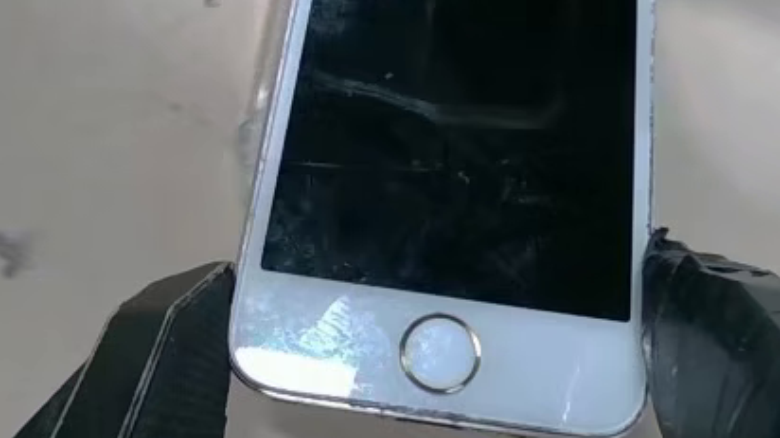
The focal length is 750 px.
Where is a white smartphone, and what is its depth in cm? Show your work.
Location: (447, 230)
Endpoints: (276, 92), (650, 104)
Span in the image = sqrt((650 - 276)^2 + (104 - 92)^2) = 374 px
Real span ≈ 5.3 cm
Depth = focal length * real span / span in the image = 750 * 5.3 / 374 = 10.6 cm
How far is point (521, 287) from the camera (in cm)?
9.8
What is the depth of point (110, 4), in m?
0.12
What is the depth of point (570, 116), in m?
0.10
